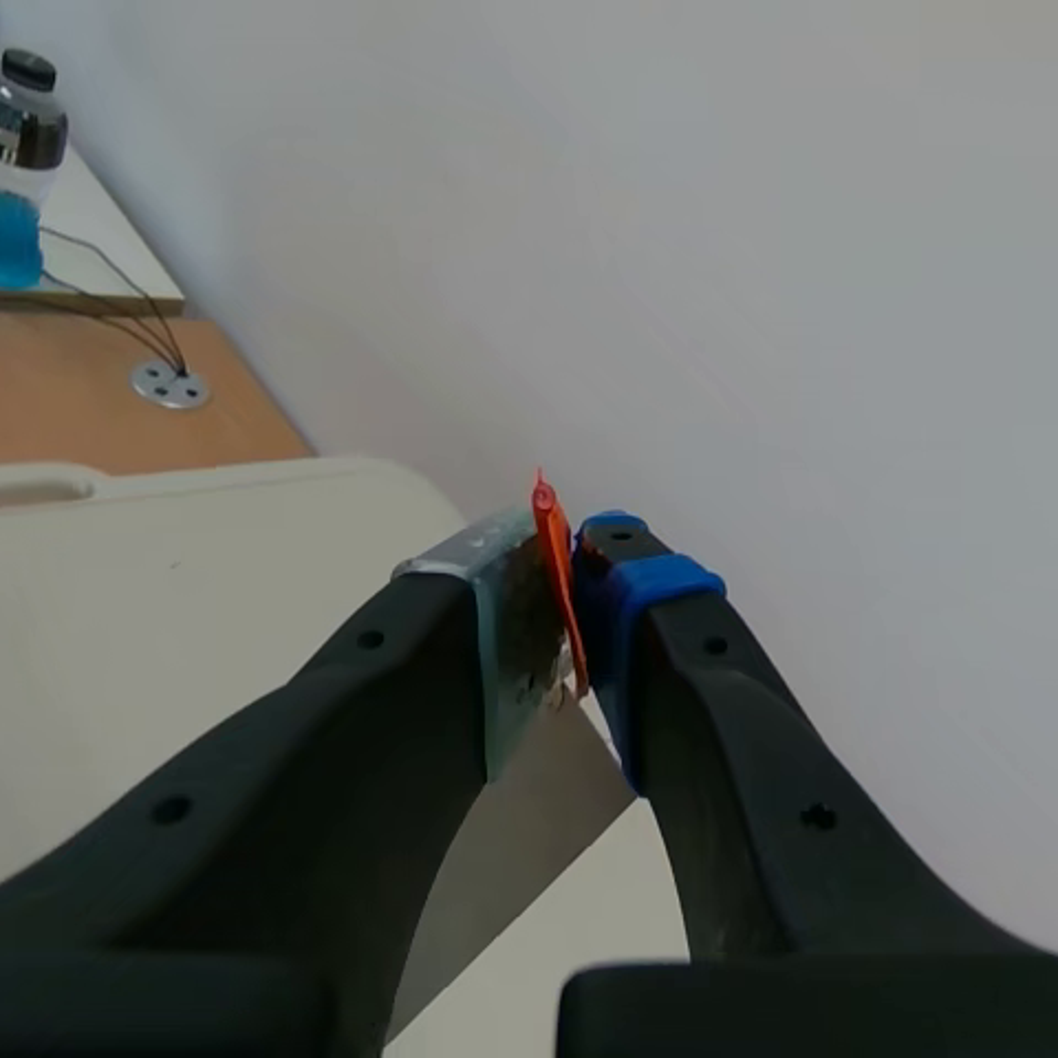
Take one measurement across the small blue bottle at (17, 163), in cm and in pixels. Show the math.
Physical size ~ 22.8 cm
Edges: (2, 287), (31, 53)
Size in pixels = sqrt((31 - 2)**2 + (287 - 53)**2) = 236 px
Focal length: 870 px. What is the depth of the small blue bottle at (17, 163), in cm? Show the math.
Depth = focal length * physical size / size in pixels = 870 * 22.8 / 236 = 84.1 cm
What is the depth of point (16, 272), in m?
0.860
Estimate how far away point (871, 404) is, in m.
0.569
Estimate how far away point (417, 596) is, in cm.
9.9
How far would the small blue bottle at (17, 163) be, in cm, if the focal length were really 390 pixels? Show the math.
Depth = focal length * physical size / size in pixels = 390 * 22.8 / 236 = 37.7 cm
